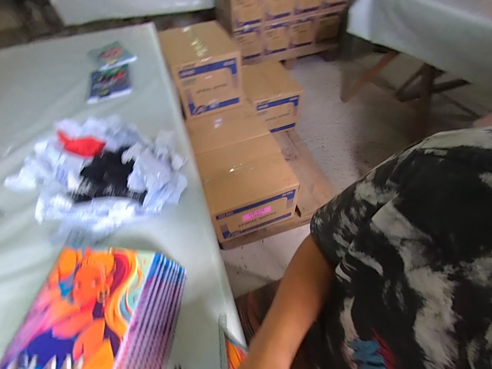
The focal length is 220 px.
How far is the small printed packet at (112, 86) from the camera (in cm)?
83.0
